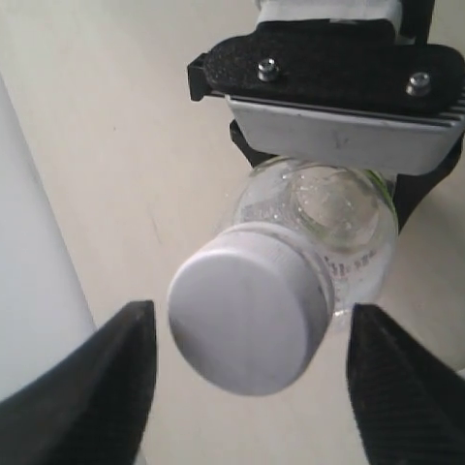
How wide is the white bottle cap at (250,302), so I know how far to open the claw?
1.6 in
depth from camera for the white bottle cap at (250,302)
I'd say 4.5 in.
